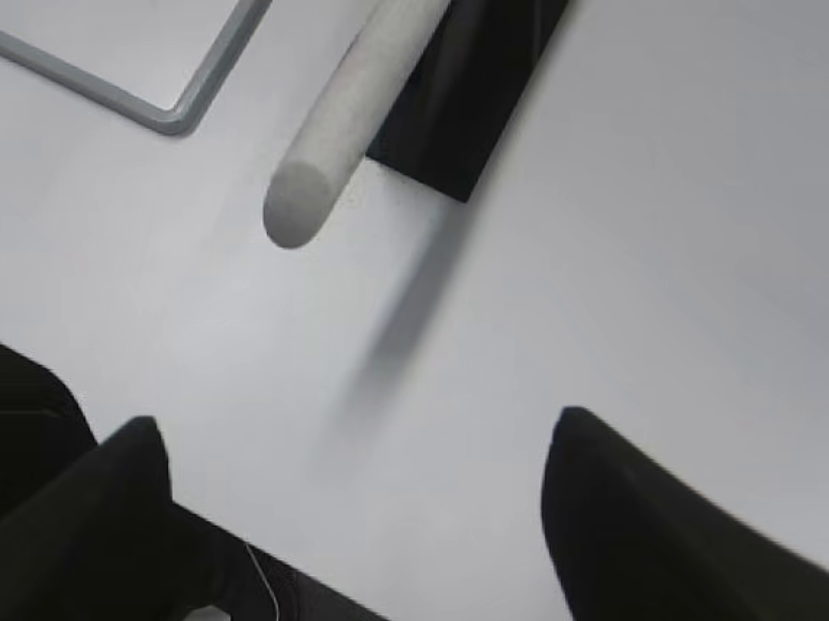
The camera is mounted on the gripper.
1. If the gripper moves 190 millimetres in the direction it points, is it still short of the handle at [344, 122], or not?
no
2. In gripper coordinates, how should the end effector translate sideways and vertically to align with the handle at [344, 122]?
3 millimetres left and 43 millimetres up
